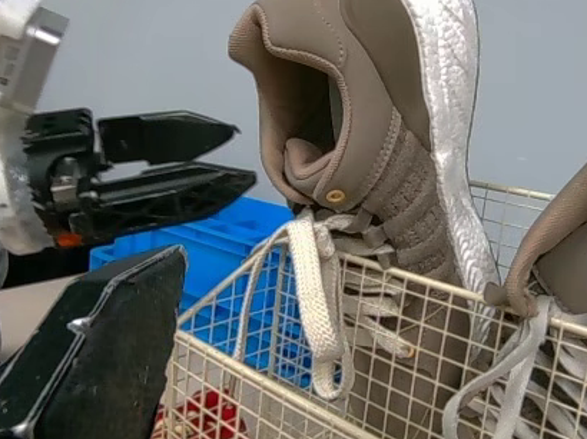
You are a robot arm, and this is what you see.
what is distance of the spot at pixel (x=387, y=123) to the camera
23.0 centimeters
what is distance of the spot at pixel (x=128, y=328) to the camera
7.9 centimeters
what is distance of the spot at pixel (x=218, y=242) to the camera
64.7 centimeters
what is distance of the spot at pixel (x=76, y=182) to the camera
26.0 centimeters
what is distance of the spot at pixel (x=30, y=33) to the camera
21.7 centimeters
